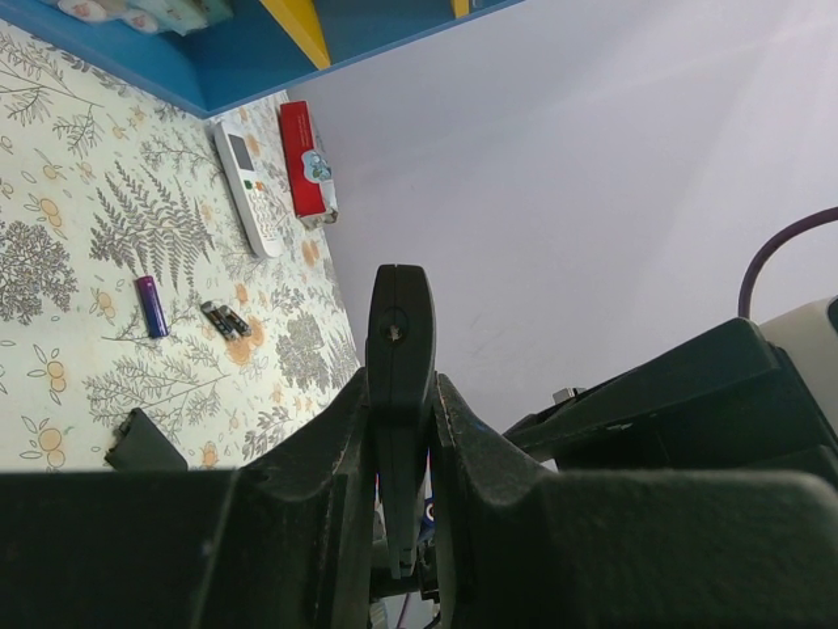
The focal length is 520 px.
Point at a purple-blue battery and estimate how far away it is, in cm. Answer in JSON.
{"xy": [152, 308], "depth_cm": 34.7}
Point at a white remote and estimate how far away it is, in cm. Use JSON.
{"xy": [259, 215], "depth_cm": 52.8}
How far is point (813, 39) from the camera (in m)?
0.737
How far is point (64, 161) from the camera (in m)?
0.311
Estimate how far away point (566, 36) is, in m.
0.805
